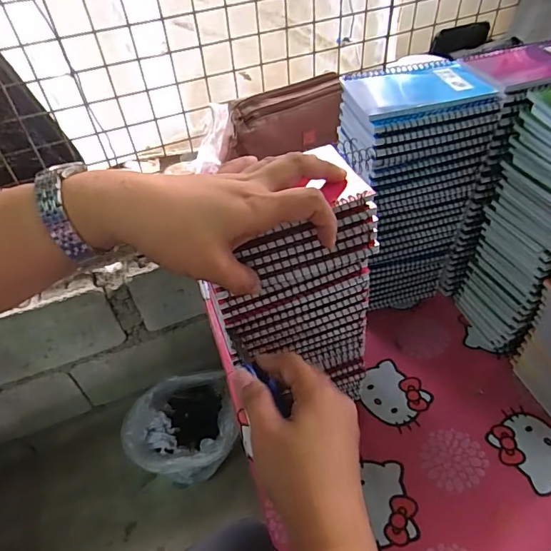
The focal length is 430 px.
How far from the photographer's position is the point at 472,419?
0.485m

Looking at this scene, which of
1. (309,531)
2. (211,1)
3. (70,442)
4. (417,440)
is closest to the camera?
(309,531)

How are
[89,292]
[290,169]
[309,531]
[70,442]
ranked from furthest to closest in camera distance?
[70,442] → [89,292] → [290,169] → [309,531]

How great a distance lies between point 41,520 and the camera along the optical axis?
3.608 ft

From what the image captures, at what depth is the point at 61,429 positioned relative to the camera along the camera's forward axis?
120.2 cm

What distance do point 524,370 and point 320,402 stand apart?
34.1cm

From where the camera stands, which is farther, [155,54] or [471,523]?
[155,54]

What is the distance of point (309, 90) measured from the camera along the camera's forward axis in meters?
0.750

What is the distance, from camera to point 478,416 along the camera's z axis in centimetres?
48.6

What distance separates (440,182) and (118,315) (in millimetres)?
809

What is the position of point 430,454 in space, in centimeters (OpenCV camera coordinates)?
(16.4, 18.9, 46.1)

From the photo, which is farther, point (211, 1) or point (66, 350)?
point (66, 350)

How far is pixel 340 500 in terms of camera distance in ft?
0.810

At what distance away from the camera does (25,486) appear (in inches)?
44.79

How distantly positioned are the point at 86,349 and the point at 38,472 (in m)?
0.406

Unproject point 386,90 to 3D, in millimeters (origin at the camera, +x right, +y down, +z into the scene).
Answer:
(112, -187, 439)

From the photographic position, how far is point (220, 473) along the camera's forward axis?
114.6 centimetres

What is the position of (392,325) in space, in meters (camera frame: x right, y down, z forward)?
(0.155, 0.065, 0.574)

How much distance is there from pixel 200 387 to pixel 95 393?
0.273 m

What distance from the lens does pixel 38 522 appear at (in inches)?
43.17

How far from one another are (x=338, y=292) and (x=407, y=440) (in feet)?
0.694

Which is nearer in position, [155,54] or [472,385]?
[472,385]

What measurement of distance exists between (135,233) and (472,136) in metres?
0.348
